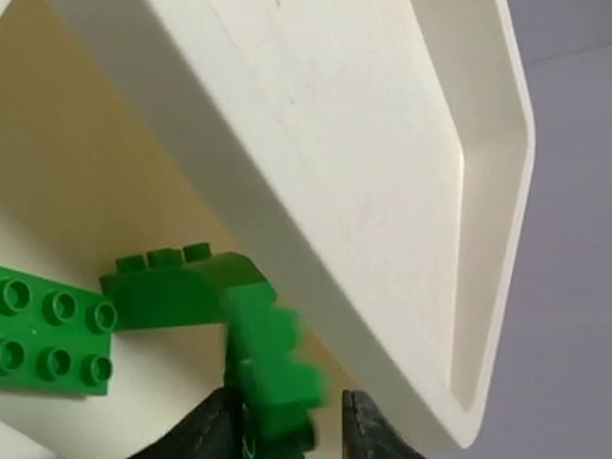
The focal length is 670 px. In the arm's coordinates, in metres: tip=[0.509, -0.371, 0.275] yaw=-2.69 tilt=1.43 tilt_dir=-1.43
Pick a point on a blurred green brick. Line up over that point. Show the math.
Blurred green brick: pixel (278, 363)
Spot straight below the gripper: (14, 431)
Offset right in the image ≈ -0.012 m, ignoring height (the point only appears right of the landing spot because of the viewpoint)
Offset up in the image ≈ 0.006 m
Image right, in the arm's axes = (cos(yaw), sin(yaw)) = (cos(-2.69), sin(-2.69)) = (-0.900, -0.436)
Image up, in the arm's axes = (-sin(yaw), cos(yaw)) = (0.436, -0.900)
Move = offset right · image right + offset up · image up = -0.012 · (-0.900, -0.436) + 0.006 · (0.436, -0.900) = (0.013, 0.000) m
Goal = tip + move = (0.509, -0.371) + (0.013, 0.000) = (0.522, -0.371) m
Length of the move = √(0.013² + 0.000²) = 0.013 m
Already lined up (within 0.02 m)? 0.013 < 0.02, so yes
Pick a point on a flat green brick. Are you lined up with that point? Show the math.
Flat green brick: pixel (7, 324)
Spot straight below the gripper: (14, 431)
Offset right in the image ≈ -0.017 m
Offset up in the image ≈ 0.025 m
Image right, in the arm's axes = (cos(yaw), sin(yaw)) = (cos(-2.69), sin(-2.69)) = (-0.900, -0.436)
Image up, in the arm's axes = (-sin(yaw), cos(yaw)) = (0.436, -0.900)
Move = offset right · image right + offset up · image up = -0.017 · (-0.900, -0.436) + 0.025 · (0.436, -0.900) = (0.026, -0.015) m
Goal = tip + move = (0.509, -0.371) + (0.026, -0.015) = (0.535, -0.386) m
Length of the move = √(0.026² + (-0.015)²) = 0.030 m
Lined up (within 0.02 m)? 0.030 ≥ 0.02, so no
